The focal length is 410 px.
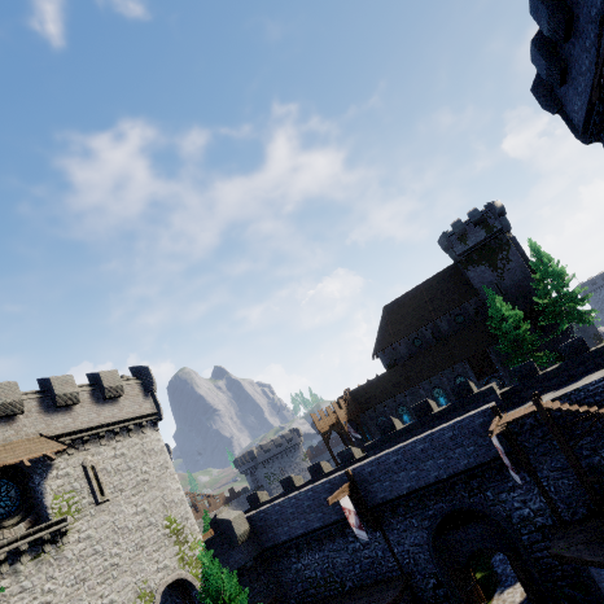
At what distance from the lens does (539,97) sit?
1971cm

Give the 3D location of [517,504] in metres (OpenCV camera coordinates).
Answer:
(11.79, 11.07, 20.77)

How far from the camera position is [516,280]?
46.2 meters

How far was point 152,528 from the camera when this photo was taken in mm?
24916

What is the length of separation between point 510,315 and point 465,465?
902 inches

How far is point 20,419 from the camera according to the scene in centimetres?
2286

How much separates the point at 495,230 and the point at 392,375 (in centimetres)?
2104

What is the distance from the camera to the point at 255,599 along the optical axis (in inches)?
1042

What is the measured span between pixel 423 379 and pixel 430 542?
26.2 meters

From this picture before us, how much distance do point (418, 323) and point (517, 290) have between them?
39.7 feet

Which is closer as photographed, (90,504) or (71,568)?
(71,568)

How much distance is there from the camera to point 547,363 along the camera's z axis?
38777 millimetres

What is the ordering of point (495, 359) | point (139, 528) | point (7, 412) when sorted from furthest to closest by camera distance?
point (495, 359) > point (139, 528) > point (7, 412)

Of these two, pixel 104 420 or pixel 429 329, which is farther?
pixel 429 329

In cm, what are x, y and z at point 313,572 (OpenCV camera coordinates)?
(82, 1856, 2678)

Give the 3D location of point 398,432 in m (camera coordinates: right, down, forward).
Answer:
(6.77, 9.09, 27.51)

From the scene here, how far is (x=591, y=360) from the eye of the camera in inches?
880

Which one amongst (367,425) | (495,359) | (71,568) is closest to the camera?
(71,568)

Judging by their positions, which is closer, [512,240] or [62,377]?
[62,377]

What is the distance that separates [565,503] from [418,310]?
34.4 metres

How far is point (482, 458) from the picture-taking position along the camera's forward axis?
2139cm

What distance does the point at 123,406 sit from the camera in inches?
1099

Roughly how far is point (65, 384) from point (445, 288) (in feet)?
138
